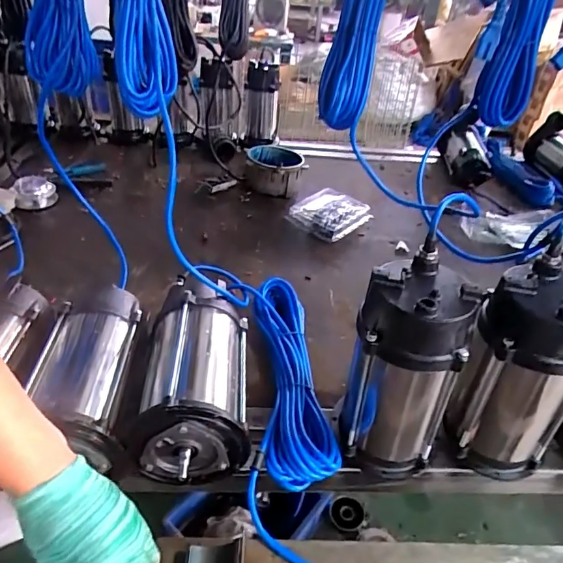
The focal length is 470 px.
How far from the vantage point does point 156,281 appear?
2.790 feet

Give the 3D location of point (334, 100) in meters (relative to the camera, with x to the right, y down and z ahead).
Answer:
(0.075, -0.255, 0.661)

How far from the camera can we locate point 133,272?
2.908 ft

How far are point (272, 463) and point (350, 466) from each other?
0.338 ft

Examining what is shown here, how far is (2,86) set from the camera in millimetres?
1164

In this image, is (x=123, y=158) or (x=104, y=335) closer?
(x=104, y=335)

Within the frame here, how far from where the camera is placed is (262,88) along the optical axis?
1227 millimetres

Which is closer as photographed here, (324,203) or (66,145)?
(324,203)

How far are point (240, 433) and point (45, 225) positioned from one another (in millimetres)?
757

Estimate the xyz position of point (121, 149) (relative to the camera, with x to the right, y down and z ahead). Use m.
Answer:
(-0.448, -0.370, 1.316)

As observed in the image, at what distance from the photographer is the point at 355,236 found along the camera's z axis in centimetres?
103.5

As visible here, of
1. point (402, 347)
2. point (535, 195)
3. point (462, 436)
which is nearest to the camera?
point (402, 347)

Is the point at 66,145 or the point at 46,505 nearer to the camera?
the point at 46,505

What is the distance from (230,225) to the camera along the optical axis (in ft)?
3.40

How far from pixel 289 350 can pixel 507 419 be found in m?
0.30

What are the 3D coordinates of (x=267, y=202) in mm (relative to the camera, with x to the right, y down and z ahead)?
(-33, -189, 1120)

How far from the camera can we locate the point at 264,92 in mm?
1232

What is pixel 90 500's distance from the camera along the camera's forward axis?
416 mm

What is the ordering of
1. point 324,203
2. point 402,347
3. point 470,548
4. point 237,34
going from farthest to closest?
1. point 324,203
2. point 237,34
3. point 470,548
4. point 402,347

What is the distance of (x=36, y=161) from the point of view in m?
1.26

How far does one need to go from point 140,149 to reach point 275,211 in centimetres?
49.7

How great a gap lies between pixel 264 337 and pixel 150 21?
0.46 metres

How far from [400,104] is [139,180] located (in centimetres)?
179.0
